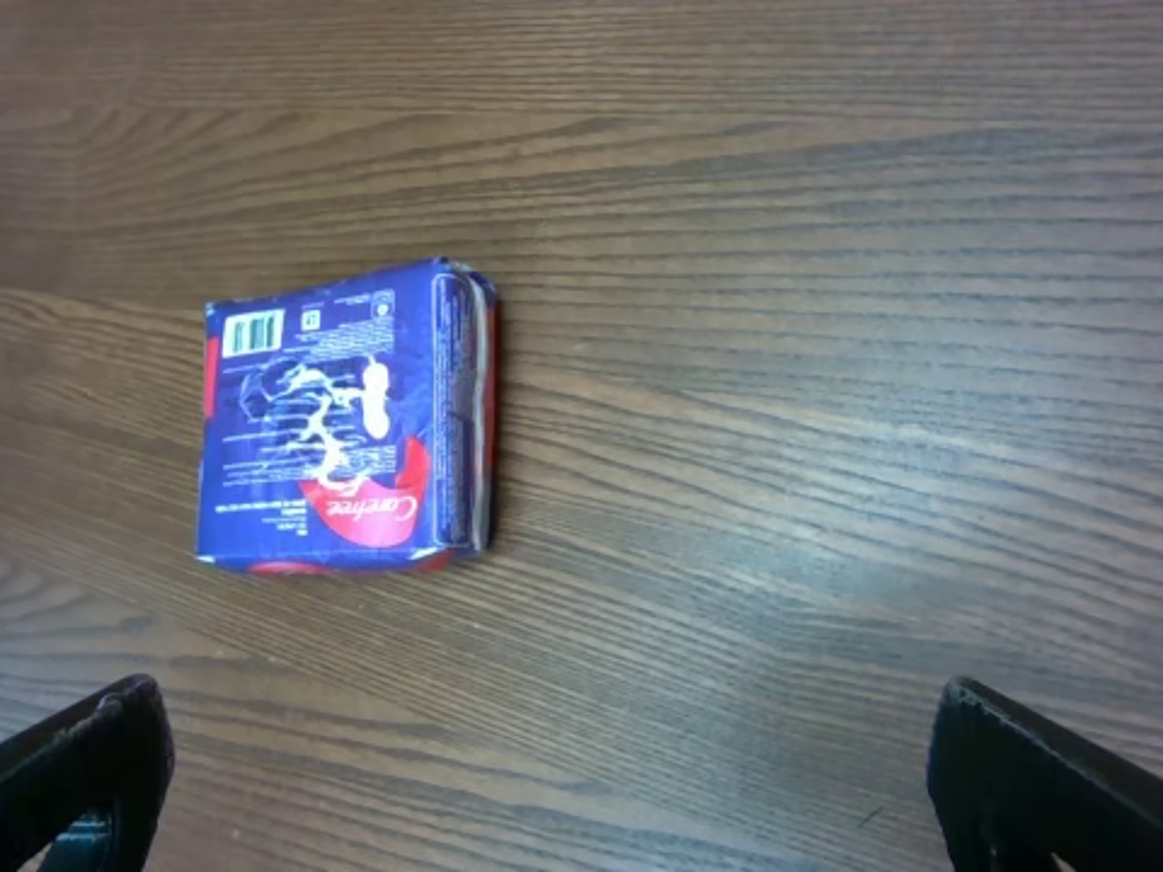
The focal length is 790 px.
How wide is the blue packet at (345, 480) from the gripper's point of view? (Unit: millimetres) 128 mm
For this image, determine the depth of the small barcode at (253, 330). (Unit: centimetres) 34.1 cm
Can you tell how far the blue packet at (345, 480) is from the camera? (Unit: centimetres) 31.0 cm
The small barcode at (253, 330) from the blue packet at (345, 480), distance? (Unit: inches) 3.4 in
